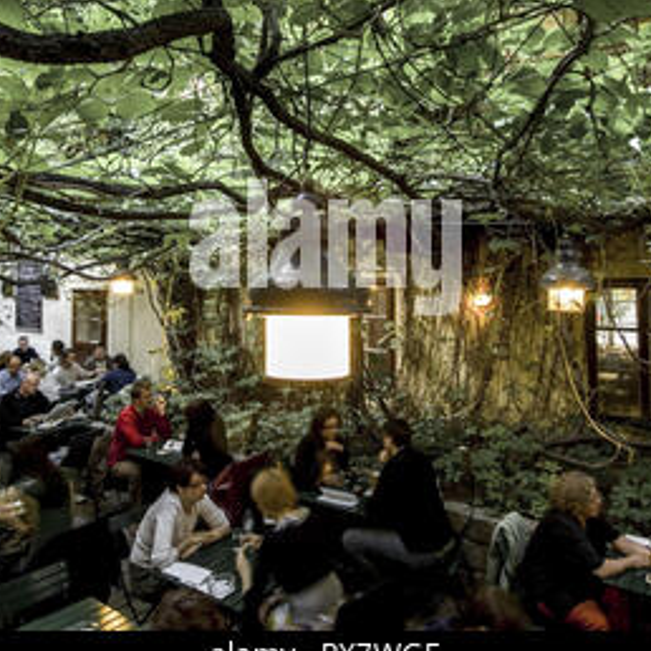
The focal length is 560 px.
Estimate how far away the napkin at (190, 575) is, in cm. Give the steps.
Edge pixels: (163, 568), (208, 582)
Physical span ≈ 31.0 cm
Span in the image = √((208 - 163)² + (582 - 568)²) = 47 px
Distance from the camera = focal length × physical span / span in the image = 560 × 31.0 / 47 = 369.4 cm
